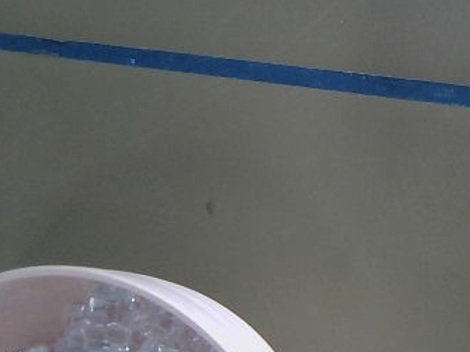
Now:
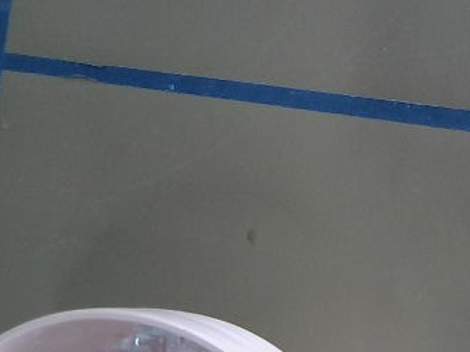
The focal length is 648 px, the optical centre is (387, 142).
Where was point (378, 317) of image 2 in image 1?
[334, 285]
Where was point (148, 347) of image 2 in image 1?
[103, 311]
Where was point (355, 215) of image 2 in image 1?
[312, 184]
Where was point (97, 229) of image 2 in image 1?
[59, 202]
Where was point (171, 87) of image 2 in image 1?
[132, 61]
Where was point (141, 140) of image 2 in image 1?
[102, 114]
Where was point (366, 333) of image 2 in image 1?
[323, 300]
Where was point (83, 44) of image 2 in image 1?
[46, 19]
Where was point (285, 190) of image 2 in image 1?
[243, 161]
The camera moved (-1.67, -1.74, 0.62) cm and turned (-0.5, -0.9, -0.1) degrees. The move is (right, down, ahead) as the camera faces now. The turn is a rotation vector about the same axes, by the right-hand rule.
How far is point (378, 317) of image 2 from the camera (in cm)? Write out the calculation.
In image 1: (334, 285)
Lens distortion: small
Corrected for the turn = (334, 285) rotated by (0.5, 0.9, 0.1) degrees = (344, 279)
Disparity in y = 279 − 317 = -38 px
Pixels from centre = 279 − 142 = 137 px
Depth = (focal length × move down − pixels from centre × move ahead) ÷ disparity = (648 × (-1.74) − 137 × 0.62) ÷ (-38) = (-1127.52 − 84.94) ÷ (-38) = -1212.46 ÷ (-38) = 31.9 cm
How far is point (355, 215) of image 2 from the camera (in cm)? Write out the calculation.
In image 1: (312, 184)
Lens distortion: small
Corrected for the turn = (312, 184) rotated by (0.5, 0.9, 0.1) degrees = (322, 178)
Disparity in y = 178 − 215 = -37 px
Pixels from centre = 178 − 142 = 36 px
Depth = (focal length × move down − pixels from centre × move ahead) ÷ disparity = (648 × (-1.74) − 36 × 0.62) ÷ (-37) = (-1127.52 − 22.32) ÷ (-37) = -1149.84 ÷ (-37) = 31.1 cm
